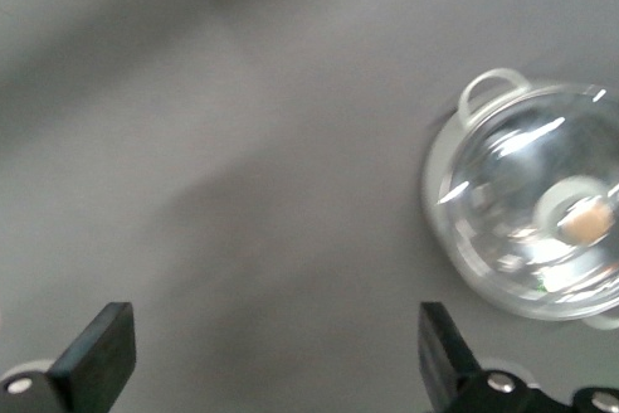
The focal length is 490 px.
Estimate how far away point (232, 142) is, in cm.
65.5
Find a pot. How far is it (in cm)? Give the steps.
Position in the image: (556, 189)
Edges: (499, 305), (611, 90)
Size in the image = √((611 - 499)² + (305 - 90)²) = 242 px
Real size ≈ 24.6 cm
Depth = focal length · real size / size in the image = 490 · 24.6 / 242 = 49.8 cm
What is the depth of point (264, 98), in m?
0.641
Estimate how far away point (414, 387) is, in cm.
67.6
